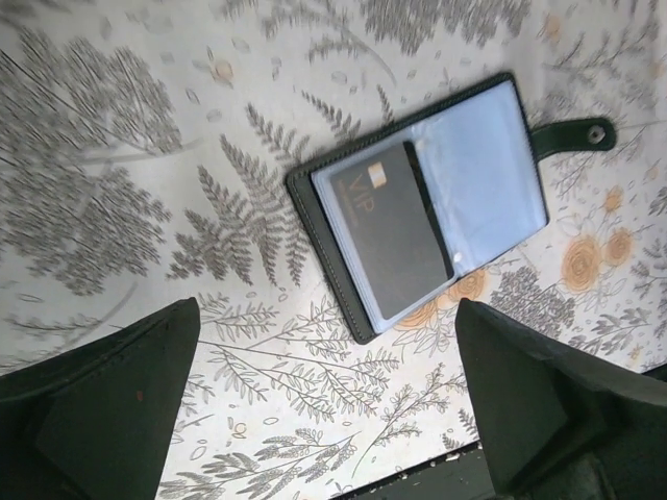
What is the depth value of the dark credit card at [388, 229]? Answer in a sentence. Answer: Measured from the camera, the dark credit card at [388, 229] is 24.1 cm away.
What is the Euclidean distance between the holder at [424, 219] and the dark credit card at [388, 229]? Answer in a sentence. Answer: The 3D distance between the holder at [424, 219] and the dark credit card at [388, 229] comes to 2.4 cm.
Estimate the distance that separates the surface at [120, 291] and the surface at [220, 464]. Answer in a sentence. Answer: distance from the surface at [120, 291] to the surface at [220, 464] is roughly 10.5 cm
camera-to-surface at [307, 142] minus camera-to-surface at [166, 435]? Answer in a sentence. Answer: The depth gap between the surface at [166, 435] and the farther surface at [307, 142] is 10.9 cm.
Which is closer: the holder at [424, 219], the surface at [205, 233]? Answer in a sentence. Answer: In the depth comparison of the holder at [424, 219] and the surface at [205, 233], the closer one is the surface at [205, 233].
How far from the camera would you say the surface at [401, 294] is? Answer in a sentence. Answer: The distance between the camera and the surface at [401, 294] comes out to 25.0 cm.
please estimate depth for the surface at [220, 464]
Answer in a sentence. Answer: Relative to the camera, the surface at [220, 464] sits at a depth of 23.2 cm.
Is the surface at [592, 435] further back in the scene than the surface at [120, 291]? Answer: no
